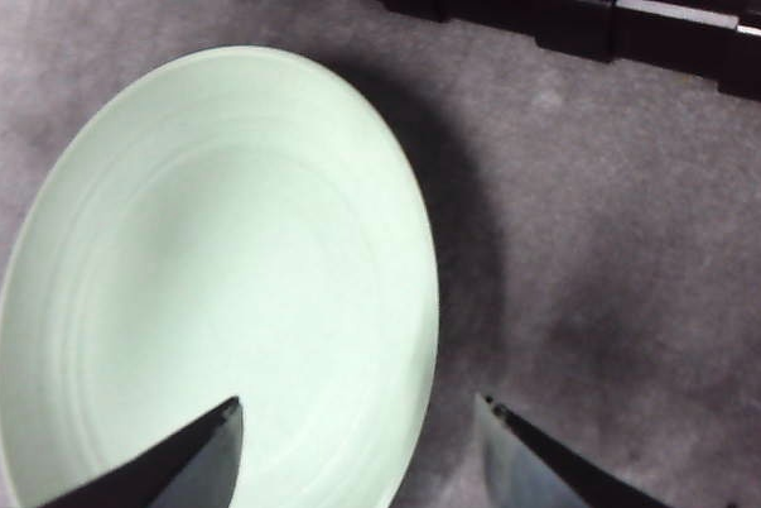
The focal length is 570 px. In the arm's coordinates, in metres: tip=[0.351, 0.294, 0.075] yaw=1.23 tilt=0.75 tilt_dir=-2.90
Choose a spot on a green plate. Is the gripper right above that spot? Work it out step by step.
Green plate: pixel (210, 305)
Going straight down, the gripper lands at: (458, 439)
Gap right in the picture ≈ -0.097 m
Gap up in the picture ≈ 0.049 m
Picture right, in the arm's axes = (cos(yaw), sin(yaw)) = (cos(1.23), sin(1.23)) = (0.334, 0.942)
Picture up, in the arm's axes = (-sin(yaw), cos(yaw)) = (-0.942, 0.334)
Move = gap right × picture right + gap up × picture up = -0.097 × (0.334, 0.942) + 0.049 × (-0.942, 0.334) = (-0.079, -0.075) m
New position = tip + move = (0.351, 0.294) + (-0.079, -0.075) = (0.272, 0.219) m
Distance to move = √((-0.079)² + (-0.075)²) = 0.109 m
Lined up (within 0.02 m)? 0.109 ≥ 0.02, so no
